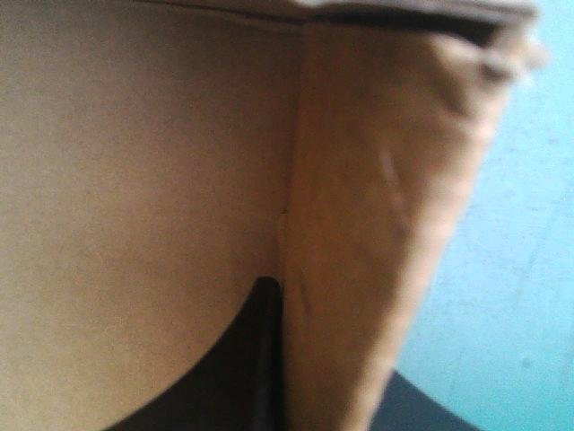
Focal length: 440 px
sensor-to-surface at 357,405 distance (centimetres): 6.6
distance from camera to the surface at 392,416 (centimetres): 6.3
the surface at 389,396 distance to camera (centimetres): 6.9
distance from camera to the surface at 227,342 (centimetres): 8.6
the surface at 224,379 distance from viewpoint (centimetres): 7.3
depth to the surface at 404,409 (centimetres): 6.5
